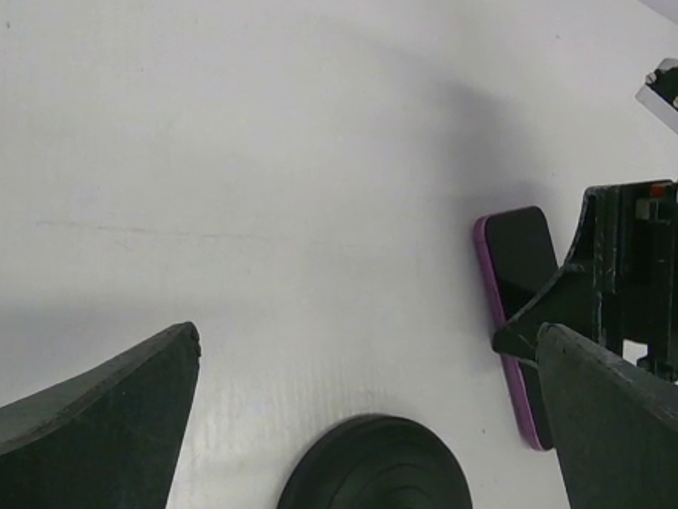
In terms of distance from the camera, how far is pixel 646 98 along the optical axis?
0.278m

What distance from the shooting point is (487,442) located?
333 mm

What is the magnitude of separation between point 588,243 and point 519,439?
0.133 meters

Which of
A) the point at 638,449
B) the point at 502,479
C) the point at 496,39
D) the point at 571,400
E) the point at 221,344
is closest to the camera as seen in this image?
the point at 638,449

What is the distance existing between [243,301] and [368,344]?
70 millimetres

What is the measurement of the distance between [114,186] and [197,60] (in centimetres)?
7.1

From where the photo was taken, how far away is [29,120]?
0.227 metres

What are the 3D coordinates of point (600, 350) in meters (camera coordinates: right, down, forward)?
(0.053, 0.020, 0.119)

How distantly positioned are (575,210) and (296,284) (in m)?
0.243

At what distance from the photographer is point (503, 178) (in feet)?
1.258

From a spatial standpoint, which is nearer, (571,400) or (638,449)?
(638,449)

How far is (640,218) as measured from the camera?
0.869 feet

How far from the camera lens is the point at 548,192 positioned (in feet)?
1.344

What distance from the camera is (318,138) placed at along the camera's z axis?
303 millimetres

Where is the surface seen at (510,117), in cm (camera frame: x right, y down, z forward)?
(11.4, -9.2, 39.8)

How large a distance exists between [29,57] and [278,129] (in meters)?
0.105

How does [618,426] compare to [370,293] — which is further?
[370,293]

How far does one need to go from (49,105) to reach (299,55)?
0.123 meters

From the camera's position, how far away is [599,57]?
486mm

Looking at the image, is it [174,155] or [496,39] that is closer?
[174,155]

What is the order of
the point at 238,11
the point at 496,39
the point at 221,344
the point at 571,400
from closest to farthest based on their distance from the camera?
the point at 571,400, the point at 221,344, the point at 238,11, the point at 496,39

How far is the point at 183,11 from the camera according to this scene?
0.891 ft

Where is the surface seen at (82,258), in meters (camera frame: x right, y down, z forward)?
(-0.095, 0.002, 0.229)
